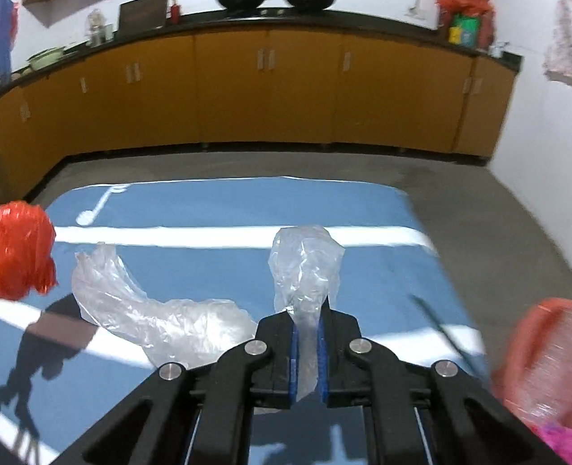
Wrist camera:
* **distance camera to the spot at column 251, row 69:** 48.5 inches
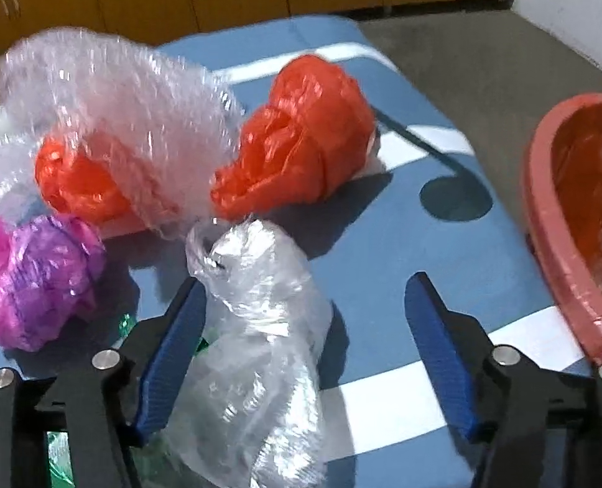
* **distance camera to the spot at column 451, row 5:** 58.8 inches
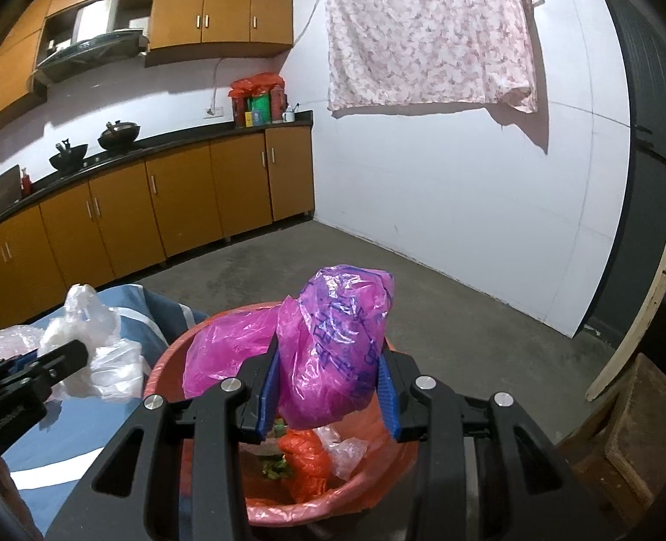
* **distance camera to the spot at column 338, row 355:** 3.7 inches
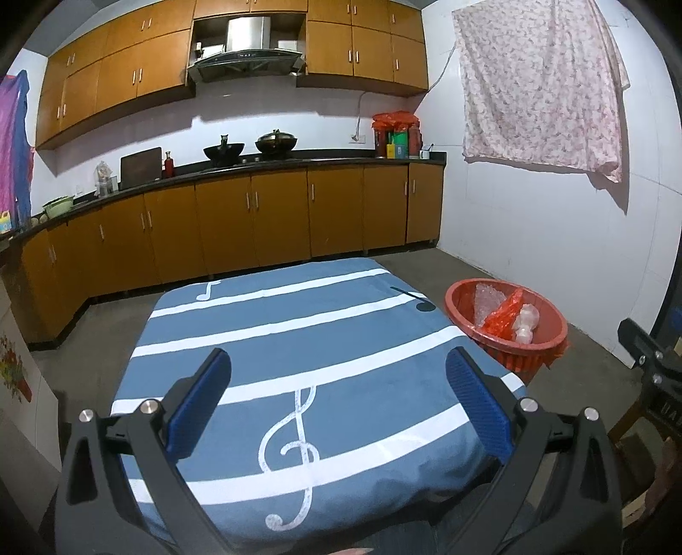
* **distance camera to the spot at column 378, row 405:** 10.8 inches
